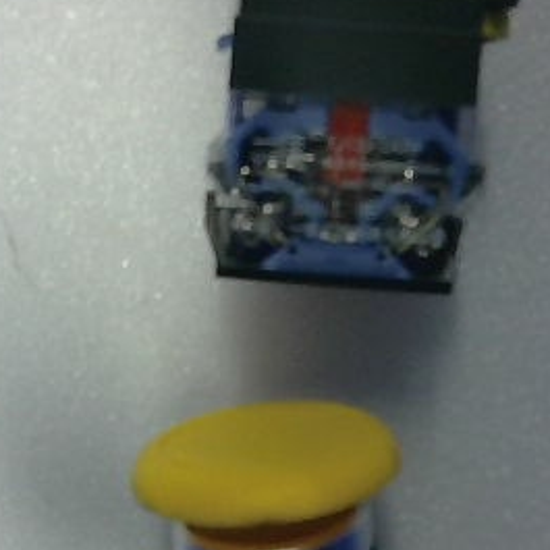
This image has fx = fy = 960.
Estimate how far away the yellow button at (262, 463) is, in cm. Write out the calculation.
Real size: about 3.9 cm
Edges: (135, 476), (397, 451)
Size in pixels = sqrt((397 - 135)^2 + (476 - 451)^2) = 263 px
Depth = focal length * real size / size in pixels = 960 * 3.9 / 263 = 14.2 cm
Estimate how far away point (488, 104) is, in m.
0.157
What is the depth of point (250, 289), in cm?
16.1
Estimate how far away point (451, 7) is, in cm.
12.4
